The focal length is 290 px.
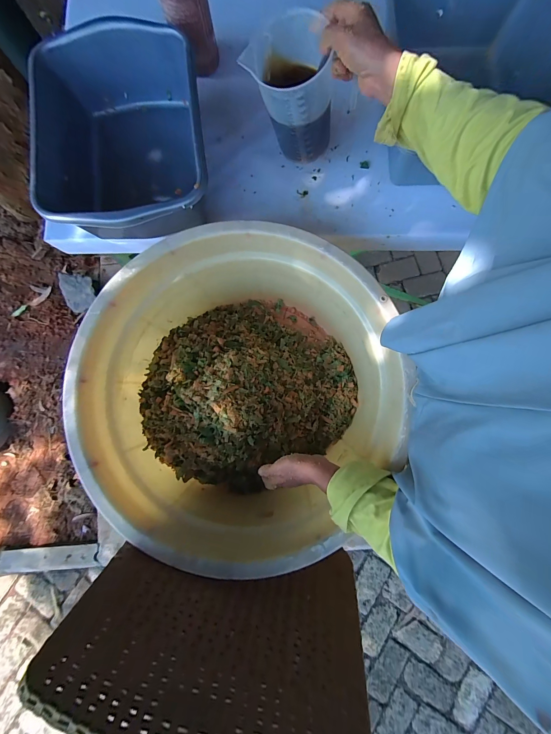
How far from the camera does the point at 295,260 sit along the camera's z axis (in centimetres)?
51.8

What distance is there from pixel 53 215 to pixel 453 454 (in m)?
0.605

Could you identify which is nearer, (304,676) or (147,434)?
(304,676)

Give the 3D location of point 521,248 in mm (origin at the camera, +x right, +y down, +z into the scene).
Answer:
(227, -110, 245)

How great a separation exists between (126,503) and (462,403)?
19.33 inches

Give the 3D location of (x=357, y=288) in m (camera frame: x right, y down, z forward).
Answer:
(0.140, -0.137, 0.471)

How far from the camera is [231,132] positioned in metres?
0.542

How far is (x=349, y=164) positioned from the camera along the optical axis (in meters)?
0.525

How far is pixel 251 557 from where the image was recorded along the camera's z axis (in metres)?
0.461

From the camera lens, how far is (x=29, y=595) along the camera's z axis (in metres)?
1.318

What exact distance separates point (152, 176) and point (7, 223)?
45.05 inches

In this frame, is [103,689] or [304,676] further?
[304,676]

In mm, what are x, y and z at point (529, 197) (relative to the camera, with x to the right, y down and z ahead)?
(229, -153, 236)

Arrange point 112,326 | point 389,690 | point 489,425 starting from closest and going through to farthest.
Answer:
point 489,425 < point 112,326 < point 389,690

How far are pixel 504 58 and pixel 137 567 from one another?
1105 mm

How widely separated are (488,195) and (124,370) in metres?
0.619

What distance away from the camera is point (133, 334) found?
1.829ft

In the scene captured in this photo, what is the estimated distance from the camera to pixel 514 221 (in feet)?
0.851

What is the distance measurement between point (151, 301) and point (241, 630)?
0.522 metres

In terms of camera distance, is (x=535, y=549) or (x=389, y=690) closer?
(x=535, y=549)

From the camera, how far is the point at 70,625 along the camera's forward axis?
362 millimetres

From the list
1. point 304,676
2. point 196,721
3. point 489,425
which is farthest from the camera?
point 304,676

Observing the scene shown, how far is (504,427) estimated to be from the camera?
217mm
